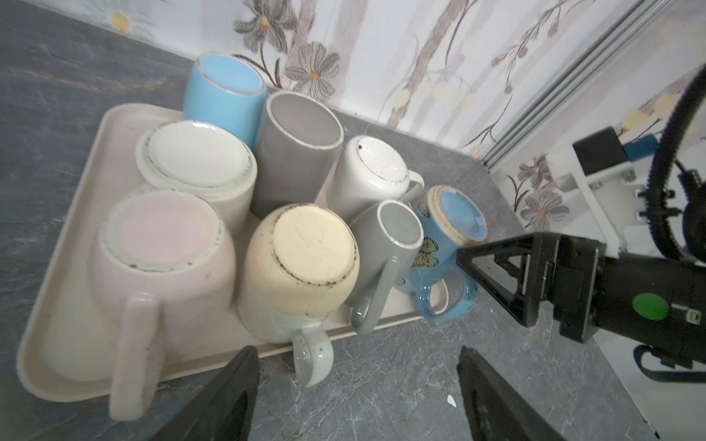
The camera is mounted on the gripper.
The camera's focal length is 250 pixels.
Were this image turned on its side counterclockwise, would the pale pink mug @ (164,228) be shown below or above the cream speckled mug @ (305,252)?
below
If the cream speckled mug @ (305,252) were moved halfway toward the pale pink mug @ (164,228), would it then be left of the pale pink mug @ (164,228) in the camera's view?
no
